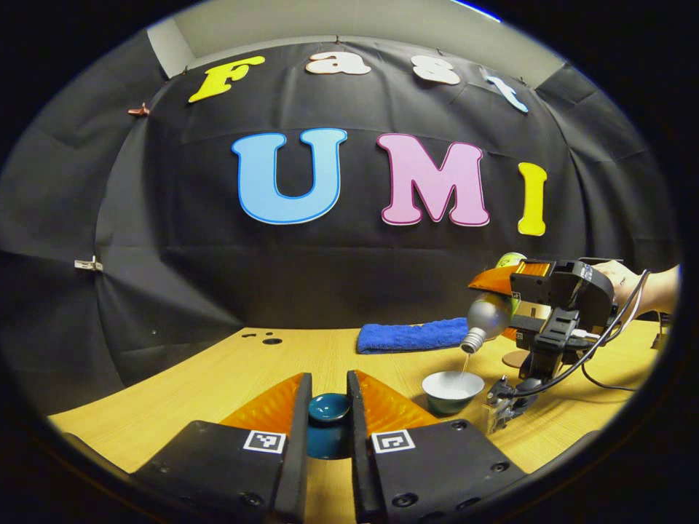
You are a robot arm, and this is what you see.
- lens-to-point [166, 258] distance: 555 mm
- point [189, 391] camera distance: 253 mm
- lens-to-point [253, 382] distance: 332 mm
